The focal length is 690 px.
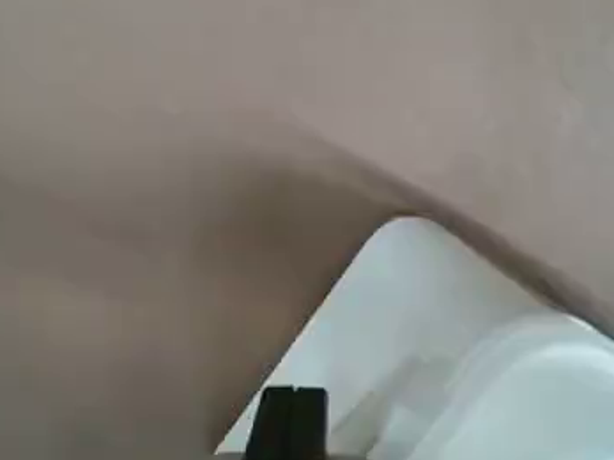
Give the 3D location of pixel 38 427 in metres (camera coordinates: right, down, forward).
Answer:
(-0.095, 0.069, 0.248)

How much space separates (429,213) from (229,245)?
2.82 inches

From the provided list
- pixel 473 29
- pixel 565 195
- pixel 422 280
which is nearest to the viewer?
pixel 422 280

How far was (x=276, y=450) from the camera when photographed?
0.125m

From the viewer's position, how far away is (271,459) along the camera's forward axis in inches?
4.81

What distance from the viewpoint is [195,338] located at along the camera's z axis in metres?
0.247

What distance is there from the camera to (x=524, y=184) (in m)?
0.248

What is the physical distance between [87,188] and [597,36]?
0.181 m

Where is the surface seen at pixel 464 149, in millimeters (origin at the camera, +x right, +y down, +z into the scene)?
(56, -29, 240)

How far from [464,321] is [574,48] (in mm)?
119

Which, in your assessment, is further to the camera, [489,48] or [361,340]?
[489,48]

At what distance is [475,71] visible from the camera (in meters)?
0.231

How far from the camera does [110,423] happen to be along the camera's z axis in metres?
0.252

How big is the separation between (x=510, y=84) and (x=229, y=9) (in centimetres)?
9.9

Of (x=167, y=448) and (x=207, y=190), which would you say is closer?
(x=207, y=190)

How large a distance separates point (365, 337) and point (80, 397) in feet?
0.356

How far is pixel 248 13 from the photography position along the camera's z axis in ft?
0.702

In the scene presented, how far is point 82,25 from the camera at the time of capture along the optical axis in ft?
0.683

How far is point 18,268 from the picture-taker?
229 mm

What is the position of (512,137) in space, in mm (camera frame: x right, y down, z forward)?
(73, -33, 241)

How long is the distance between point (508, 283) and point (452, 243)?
4.4 centimetres

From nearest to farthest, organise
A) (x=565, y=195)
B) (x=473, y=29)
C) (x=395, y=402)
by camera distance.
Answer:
(x=395, y=402), (x=473, y=29), (x=565, y=195)

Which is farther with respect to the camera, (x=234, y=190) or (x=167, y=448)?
(x=167, y=448)
